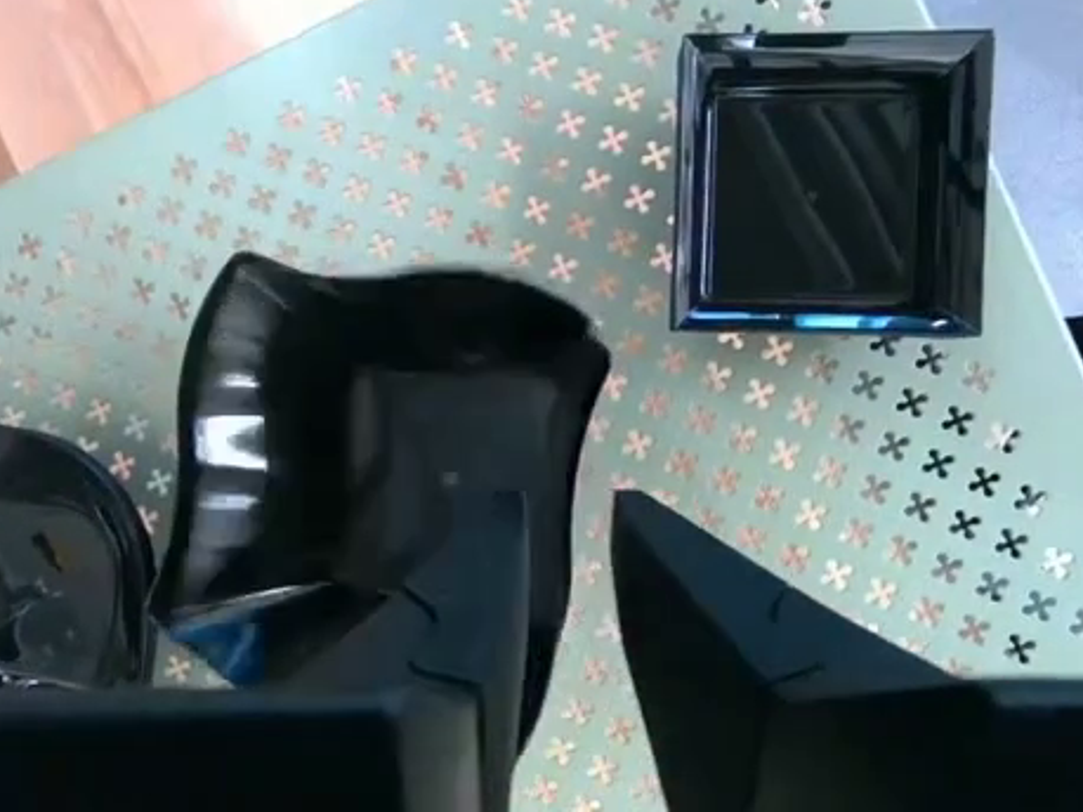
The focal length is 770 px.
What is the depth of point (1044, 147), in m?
1.12
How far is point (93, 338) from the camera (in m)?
0.20
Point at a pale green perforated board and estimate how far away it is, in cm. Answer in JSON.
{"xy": [447, 135], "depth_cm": 18.9}
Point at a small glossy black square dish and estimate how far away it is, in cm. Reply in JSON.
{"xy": [834, 119], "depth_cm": 16.4}
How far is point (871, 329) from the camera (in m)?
0.16
